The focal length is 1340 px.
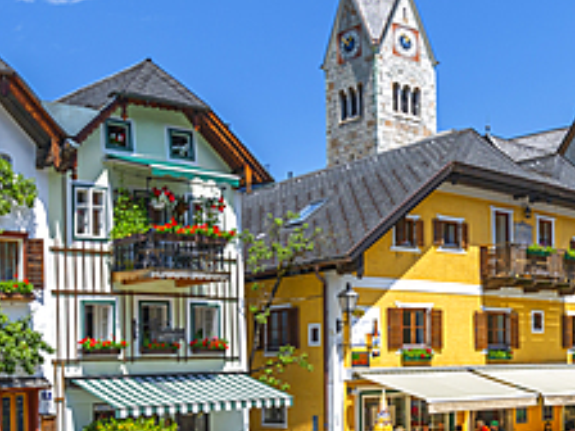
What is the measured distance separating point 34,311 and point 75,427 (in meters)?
2.76

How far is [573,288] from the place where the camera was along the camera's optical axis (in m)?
40.2

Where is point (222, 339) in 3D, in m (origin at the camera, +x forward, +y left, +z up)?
(32.53, 1.62, -2.98)

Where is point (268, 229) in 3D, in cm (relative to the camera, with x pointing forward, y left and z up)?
(3606, 61, -38)

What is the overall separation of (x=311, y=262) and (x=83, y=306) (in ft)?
21.2

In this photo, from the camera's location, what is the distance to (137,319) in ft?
101

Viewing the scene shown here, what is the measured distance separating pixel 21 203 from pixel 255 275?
880 centimetres

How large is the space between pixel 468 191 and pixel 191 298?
920 cm

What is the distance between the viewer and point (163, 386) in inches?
1189

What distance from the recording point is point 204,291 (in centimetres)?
3237

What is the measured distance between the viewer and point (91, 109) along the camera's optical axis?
3052 cm

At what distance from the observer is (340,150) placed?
3152 inches

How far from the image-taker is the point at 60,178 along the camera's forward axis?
29443mm

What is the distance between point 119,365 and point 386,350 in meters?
7.57

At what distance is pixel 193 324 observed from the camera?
32.0 meters

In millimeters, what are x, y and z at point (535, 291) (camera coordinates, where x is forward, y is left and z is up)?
(39946, -6664, -2167)

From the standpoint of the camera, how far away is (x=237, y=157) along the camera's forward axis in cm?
3302

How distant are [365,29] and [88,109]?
48337mm
